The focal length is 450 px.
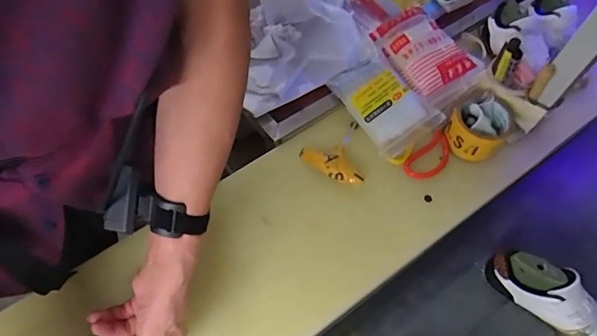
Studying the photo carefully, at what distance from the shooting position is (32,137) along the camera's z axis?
0.31m

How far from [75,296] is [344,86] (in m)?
0.49

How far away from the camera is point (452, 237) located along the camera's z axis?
28.29 inches

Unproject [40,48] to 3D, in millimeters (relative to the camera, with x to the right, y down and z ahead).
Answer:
(-144, -65, 256)

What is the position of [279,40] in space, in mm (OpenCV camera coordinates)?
(-30, -203, 749)

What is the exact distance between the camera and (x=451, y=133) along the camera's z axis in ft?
2.33

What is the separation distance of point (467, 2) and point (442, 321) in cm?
57.5

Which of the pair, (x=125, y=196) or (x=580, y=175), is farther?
(x=580, y=175)

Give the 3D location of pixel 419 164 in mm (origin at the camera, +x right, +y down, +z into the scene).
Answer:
(202, -4, 756)

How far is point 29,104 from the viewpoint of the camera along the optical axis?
286 mm

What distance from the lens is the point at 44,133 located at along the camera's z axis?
0.32 meters

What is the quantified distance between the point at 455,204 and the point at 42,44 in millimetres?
583

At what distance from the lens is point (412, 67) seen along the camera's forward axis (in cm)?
73.4

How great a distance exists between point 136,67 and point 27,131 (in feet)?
0.28

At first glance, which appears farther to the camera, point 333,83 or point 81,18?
point 333,83

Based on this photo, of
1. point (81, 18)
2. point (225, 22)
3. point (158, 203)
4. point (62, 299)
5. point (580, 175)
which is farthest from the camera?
point (580, 175)

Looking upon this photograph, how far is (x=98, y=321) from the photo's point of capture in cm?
47.2

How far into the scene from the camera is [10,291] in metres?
0.52

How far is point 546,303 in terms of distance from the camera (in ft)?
1.99

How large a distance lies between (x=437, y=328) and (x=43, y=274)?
0.53 m

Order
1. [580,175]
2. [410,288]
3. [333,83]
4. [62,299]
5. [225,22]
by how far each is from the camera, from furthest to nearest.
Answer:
[580,175]
[333,83]
[410,288]
[62,299]
[225,22]

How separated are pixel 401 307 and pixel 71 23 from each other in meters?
0.57

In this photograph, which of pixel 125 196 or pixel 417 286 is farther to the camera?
pixel 417 286
